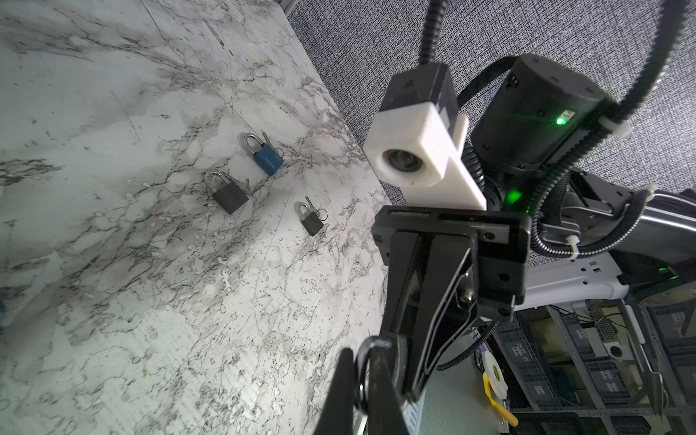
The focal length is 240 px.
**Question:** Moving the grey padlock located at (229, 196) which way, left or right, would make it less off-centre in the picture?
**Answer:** right

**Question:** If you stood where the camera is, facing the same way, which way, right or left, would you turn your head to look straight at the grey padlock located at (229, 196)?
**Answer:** left

